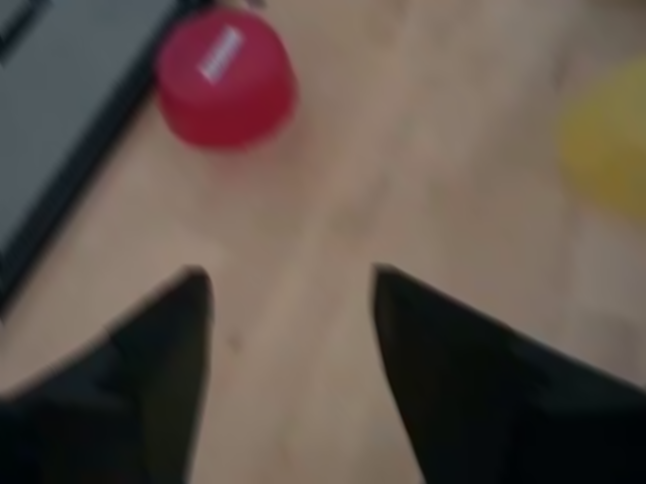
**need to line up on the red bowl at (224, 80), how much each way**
left: 29mm, then up: 10mm

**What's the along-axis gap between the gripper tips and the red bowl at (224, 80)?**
301mm

